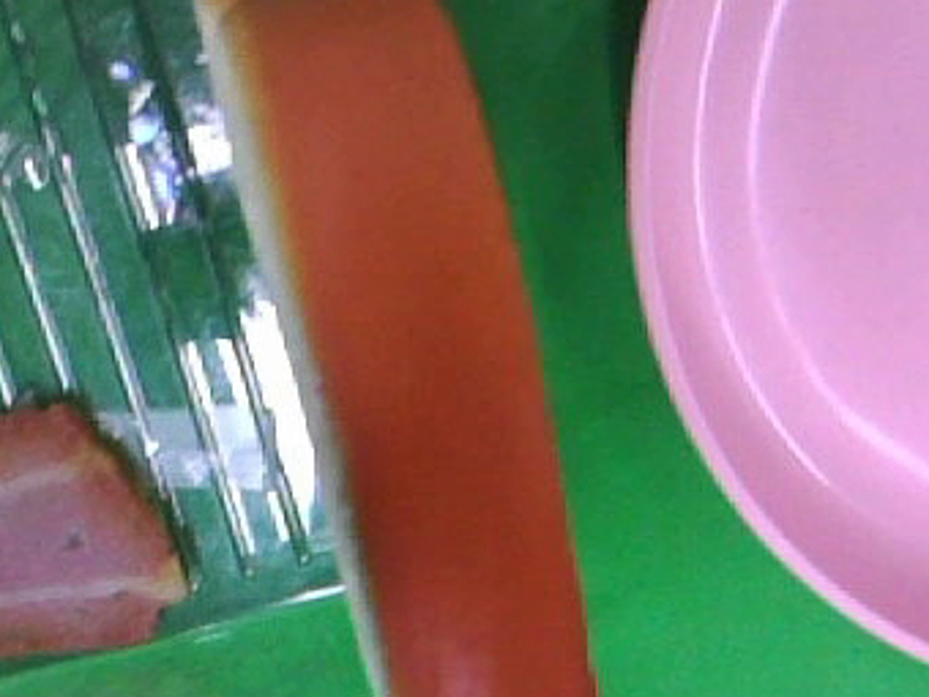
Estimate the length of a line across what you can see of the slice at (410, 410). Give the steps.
Physical size ~ 2.1 cm
Opposite edges: (316, 436), (543, 375)
Apparent size = sqrt((543 - 316)**2 + (436 - 375)**2) = 235 px
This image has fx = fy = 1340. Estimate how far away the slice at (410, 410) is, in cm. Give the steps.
Distance = focal length * physical size / apparent size = 1340 * 2.1 / 235 = 12.0 cm
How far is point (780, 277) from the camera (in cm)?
24.2
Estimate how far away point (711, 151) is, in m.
0.23
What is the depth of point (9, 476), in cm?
24.8
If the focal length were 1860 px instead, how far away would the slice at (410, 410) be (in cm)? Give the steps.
Distance = focal length * physical size / apparent size = 1860 * 2.1 / 235 = 16.6 cm
